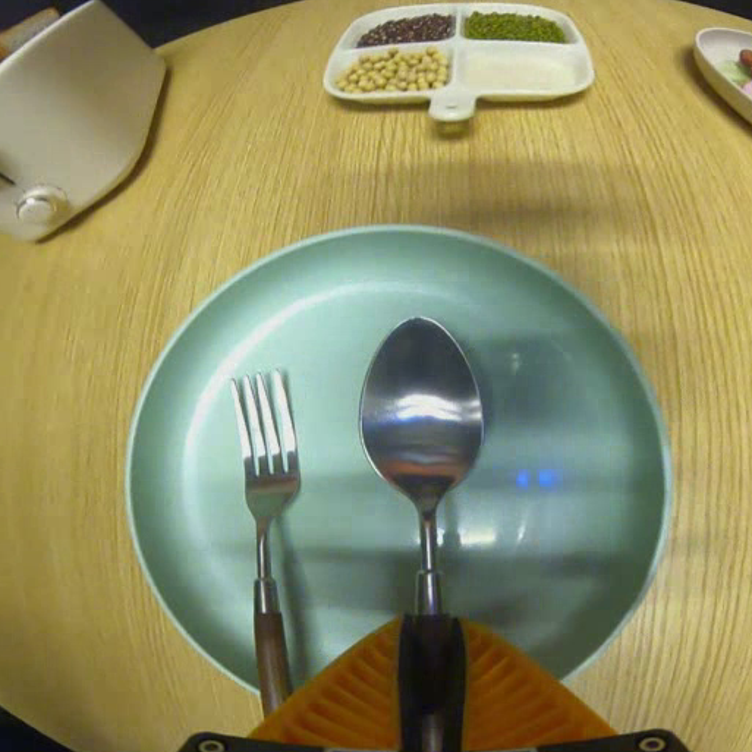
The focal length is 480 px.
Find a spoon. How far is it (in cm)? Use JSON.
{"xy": [418, 408], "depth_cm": 16.4}
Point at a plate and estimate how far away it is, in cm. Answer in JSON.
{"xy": [556, 515], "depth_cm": 17.4}
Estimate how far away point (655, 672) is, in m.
0.163
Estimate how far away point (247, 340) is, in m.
0.192
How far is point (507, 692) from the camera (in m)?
0.096
